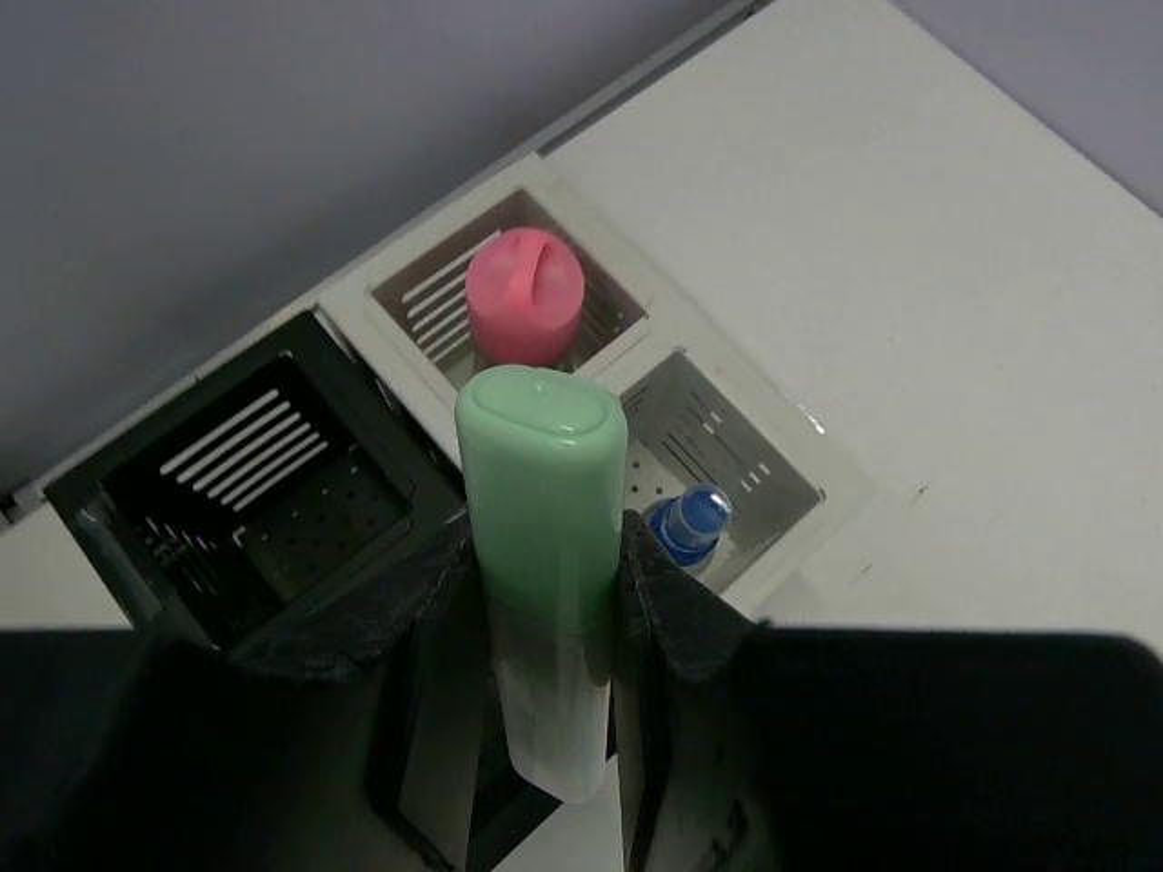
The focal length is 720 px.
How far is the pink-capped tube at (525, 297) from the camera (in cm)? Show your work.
Physical span: about 4.1 cm
Edges: (466, 297), (584, 297)
Span in the image = 584 - 466 = 118 px
Depth = focal length * physical span / span in the image = 720 * 4.1 / 118 = 25.0 cm
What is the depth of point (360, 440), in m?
0.25
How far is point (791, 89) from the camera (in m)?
0.48
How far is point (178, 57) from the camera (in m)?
0.29
